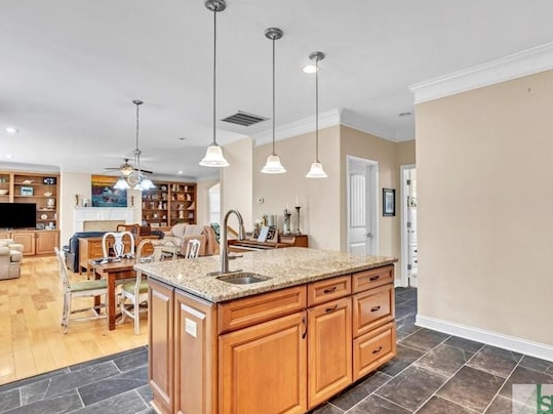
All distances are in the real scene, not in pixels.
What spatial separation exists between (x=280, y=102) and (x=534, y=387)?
145 inches

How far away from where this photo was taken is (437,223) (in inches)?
137

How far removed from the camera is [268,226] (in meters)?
5.08

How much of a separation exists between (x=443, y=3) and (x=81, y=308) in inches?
204

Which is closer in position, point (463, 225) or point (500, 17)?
point (500, 17)

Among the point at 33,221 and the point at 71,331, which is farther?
the point at 33,221

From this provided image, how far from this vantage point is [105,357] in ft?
9.87

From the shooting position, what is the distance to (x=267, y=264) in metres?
2.48

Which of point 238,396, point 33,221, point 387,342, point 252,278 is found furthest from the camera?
point 33,221

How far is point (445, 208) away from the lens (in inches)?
134

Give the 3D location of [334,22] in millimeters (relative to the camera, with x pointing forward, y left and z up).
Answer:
(2400, -434, 1363)

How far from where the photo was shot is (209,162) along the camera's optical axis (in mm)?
2543

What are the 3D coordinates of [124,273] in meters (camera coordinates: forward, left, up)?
(3.83, 1.74, -0.76)

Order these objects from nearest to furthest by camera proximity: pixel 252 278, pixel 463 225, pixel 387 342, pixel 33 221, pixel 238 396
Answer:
1. pixel 238 396
2. pixel 252 278
3. pixel 387 342
4. pixel 463 225
5. pixel 33 221

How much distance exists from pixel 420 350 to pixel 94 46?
154 inches

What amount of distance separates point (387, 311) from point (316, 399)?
95cm

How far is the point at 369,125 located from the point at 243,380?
13.7 feet

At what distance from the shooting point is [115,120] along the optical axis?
4987 millimetres

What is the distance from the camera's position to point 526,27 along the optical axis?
7.98 ft

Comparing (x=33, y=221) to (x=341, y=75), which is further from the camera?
(x=33, y=221)

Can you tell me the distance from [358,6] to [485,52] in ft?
4.70

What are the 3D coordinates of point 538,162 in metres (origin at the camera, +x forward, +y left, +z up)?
(2.81, -2.32, 0.40)

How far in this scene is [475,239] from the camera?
318 cm
